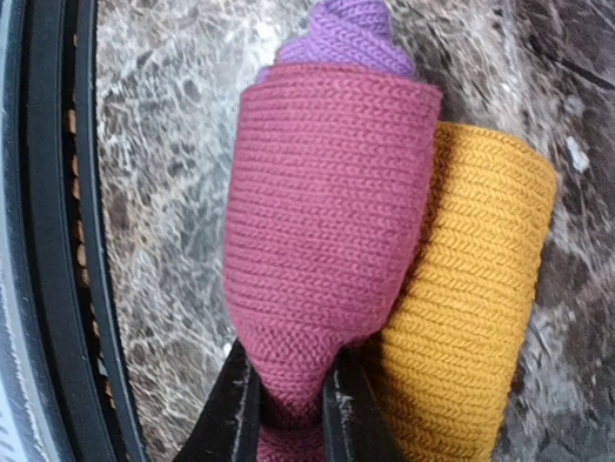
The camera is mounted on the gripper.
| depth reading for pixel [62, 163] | 125 millimetres |
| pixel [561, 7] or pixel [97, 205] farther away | pixel [97, 205] |
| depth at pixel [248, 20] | 99 millimetres |
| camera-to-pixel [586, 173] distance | 80 millimetres |
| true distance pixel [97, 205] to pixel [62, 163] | 25 millimetres |
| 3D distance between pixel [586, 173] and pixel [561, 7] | 42 millimetres |
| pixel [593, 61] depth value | 76 millimetres |
